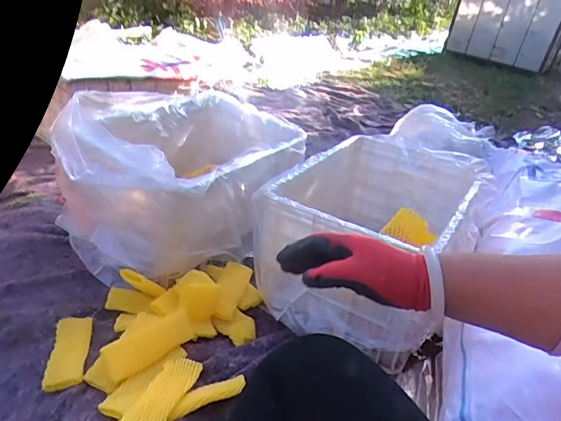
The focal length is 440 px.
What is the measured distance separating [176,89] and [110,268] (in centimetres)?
88.5

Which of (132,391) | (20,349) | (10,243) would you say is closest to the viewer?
(132,391)

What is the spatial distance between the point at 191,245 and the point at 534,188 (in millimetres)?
1080

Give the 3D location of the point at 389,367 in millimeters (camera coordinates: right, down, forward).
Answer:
(212, 304, 851)

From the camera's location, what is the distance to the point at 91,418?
2.233 feet

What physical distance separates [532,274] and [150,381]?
0.578 metres

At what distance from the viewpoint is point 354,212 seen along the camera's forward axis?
1.341 metres

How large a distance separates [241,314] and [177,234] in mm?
209

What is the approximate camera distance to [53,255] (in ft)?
3.415

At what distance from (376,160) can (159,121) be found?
1.956 ft

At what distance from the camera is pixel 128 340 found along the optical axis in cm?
72.7

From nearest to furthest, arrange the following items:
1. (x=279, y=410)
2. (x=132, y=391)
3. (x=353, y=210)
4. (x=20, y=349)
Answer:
1. (x=279, y=410)
2. (x=132, y=391)
3. (x=20, y=349)
4. (x=353, y=210)

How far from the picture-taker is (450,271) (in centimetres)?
45.4

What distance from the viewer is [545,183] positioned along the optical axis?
1404 millimetres

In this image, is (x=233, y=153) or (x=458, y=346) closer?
(x=458, y=346)

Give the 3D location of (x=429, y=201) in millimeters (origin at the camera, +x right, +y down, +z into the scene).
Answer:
(413, -25, 1211)

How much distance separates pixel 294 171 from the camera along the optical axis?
94.2 cm

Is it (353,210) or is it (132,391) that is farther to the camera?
(353,210)

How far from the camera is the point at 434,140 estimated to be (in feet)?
6.690

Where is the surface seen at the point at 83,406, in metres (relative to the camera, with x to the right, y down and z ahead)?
(-0.315, 0.314, 0.700)

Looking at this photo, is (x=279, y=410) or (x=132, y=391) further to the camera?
(x=132, y=391)

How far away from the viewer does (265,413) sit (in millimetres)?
536

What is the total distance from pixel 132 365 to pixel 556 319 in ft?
1.990
